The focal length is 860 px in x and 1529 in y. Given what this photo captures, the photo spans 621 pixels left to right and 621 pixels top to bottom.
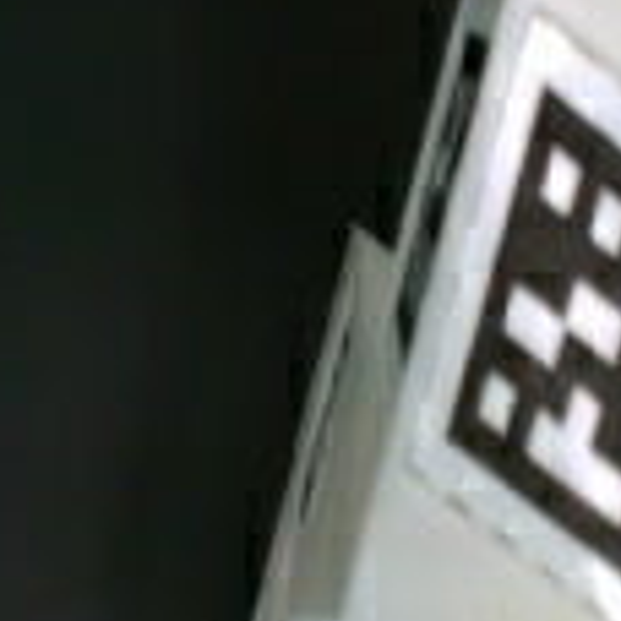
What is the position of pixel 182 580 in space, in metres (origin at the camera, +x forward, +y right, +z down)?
(0.185, -0.027, 0.032)

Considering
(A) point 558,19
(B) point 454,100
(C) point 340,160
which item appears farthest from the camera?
(C) point 340,160

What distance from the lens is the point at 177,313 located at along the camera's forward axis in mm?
178

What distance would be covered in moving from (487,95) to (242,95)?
4.06 inches

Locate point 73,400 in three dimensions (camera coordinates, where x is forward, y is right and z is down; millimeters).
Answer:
(181, -48, 11)

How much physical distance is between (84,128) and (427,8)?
0.068m

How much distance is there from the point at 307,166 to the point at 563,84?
0.336 ft

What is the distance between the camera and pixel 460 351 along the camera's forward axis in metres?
0.077

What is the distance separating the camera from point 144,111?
0.569 feet

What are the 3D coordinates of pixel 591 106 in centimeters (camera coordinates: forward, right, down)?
(7.4, 2.4, -1.0)

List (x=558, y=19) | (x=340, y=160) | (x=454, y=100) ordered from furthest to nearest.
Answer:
1. (x=340, y=160)
2. (x=454, y=100)
3. (x=558, y=19)

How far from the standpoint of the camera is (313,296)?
6.96 inches

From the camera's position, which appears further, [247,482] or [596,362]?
[247,482]

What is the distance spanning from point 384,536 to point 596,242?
0.024 m

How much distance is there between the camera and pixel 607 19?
73 mm

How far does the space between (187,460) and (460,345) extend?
0.372 ft

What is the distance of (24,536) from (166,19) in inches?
2.67

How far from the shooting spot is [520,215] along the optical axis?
7.5cm

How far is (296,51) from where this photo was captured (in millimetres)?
171

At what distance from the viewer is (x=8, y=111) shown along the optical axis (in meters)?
0.175

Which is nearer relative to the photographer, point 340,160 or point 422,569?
point 422,569

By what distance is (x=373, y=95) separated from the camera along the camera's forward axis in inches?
6.75

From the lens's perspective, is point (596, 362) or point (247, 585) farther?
point (247, 585)
